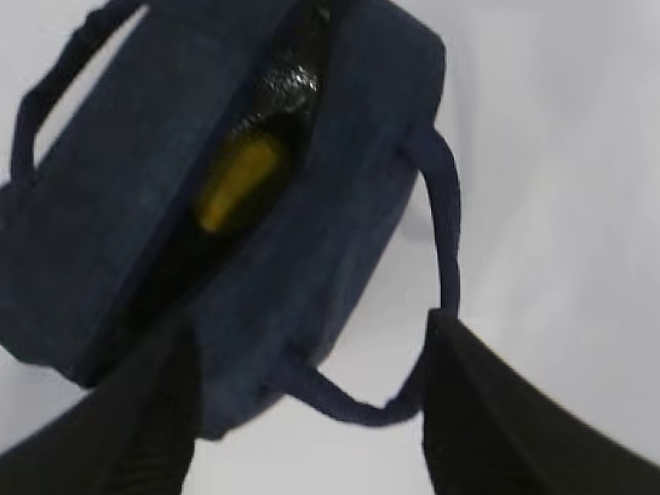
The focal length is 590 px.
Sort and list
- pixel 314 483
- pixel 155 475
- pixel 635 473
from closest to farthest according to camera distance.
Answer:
pixel 635 473
pixel 155 475
pixel 314 483

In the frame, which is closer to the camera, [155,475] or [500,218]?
[155,475]

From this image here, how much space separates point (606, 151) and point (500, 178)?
0.078m

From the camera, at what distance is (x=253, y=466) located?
402mm

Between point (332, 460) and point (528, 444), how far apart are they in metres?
0.350

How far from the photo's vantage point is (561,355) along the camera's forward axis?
0.415 meters

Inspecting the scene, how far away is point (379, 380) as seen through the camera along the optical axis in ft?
1.345

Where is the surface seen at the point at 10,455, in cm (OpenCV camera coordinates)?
(-3.9, 2.6, 7.3)

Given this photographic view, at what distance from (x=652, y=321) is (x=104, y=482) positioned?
1.401 feet

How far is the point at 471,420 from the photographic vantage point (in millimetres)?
92

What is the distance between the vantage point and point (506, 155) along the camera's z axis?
430 mm

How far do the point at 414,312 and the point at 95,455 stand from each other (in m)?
0.354

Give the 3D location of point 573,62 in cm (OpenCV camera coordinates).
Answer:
(17.7, -13.6, 43.8)

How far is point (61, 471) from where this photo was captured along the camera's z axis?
7.0 centimetres

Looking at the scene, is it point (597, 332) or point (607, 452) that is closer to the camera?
point (607, 452)

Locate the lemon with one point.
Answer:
[240, 177]

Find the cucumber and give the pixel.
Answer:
(285, 87)

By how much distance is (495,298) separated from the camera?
1.373ft

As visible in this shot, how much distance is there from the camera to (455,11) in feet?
1.448
